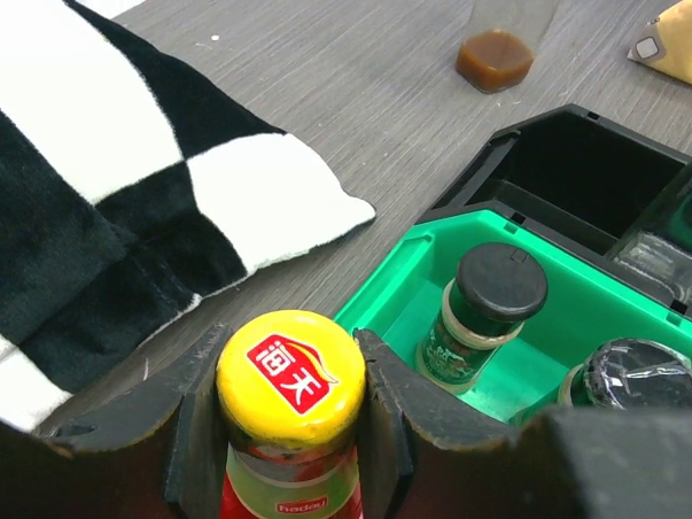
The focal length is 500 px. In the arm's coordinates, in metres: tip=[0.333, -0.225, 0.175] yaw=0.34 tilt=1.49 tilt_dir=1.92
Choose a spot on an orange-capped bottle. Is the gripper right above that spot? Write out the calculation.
Orange-capped bottle: at (290, 373)
Going straight down, the gripper lands at: (300, 471)
Error right in the image ≈ 0.002 m
Error up in the image ≈ -0.027 m (as if seen from straight overhead; perspective puts the point's pixel above the landing spot)
Image right, in the arm's axes = (cos(yaw), sin(yaw)) = (cos(0.34), sin(0.34)) = (0.943, 0.333)
Image up, in the arm's axes = (-sin(yaw), cos(yaw)) = (-0.333, 0.943)
Move = error right × image right + error up × image up = 0.002 × (0.943, 0.333) + (-0.027) × (-0.333, 0.943) = (0.011, -0.025) m
New position = tip + move = (0.333, -0.225) + (0.011, -0.025) = (0.344, -0.250) m
Length of the move = √(0.011² + (-0.025)²) = 0.027 m
Lined up (within 0.02 m)? 0.027 ≥ 0.02, so no
